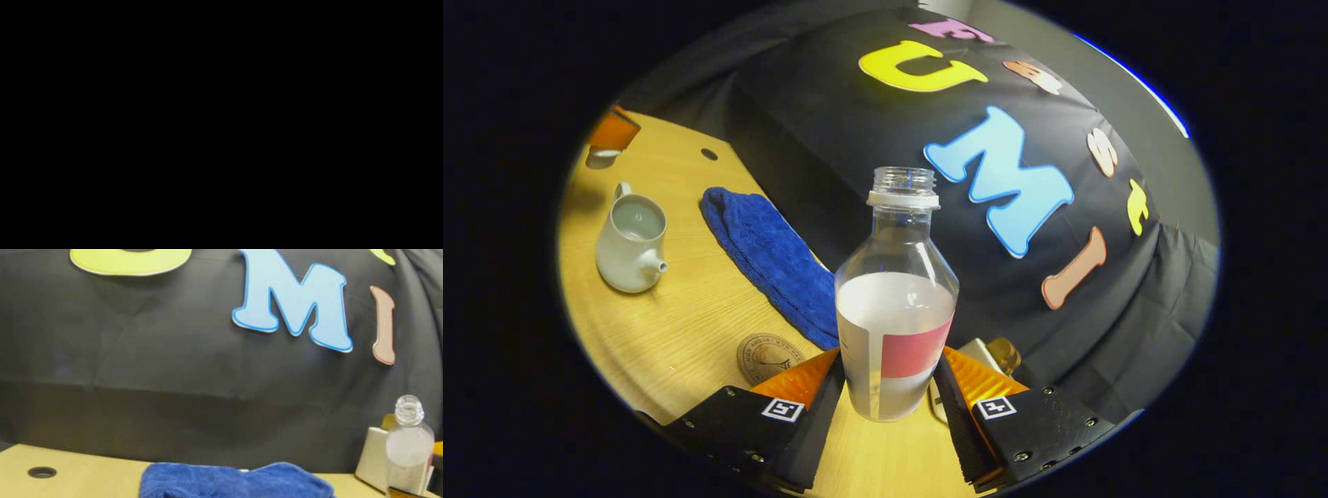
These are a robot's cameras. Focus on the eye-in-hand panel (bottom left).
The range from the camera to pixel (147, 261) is fifty-six centimetres.
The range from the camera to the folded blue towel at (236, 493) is thirty-seven centimetres.
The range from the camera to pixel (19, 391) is forty-six centimetres.
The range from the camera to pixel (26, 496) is twenty-six centimetres.
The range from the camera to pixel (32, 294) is forty-seven centimetres.
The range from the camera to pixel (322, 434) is sixty-seven centimetres.
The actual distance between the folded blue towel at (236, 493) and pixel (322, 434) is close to forty centimetres.
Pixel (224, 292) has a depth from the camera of sixty-three centimetres.
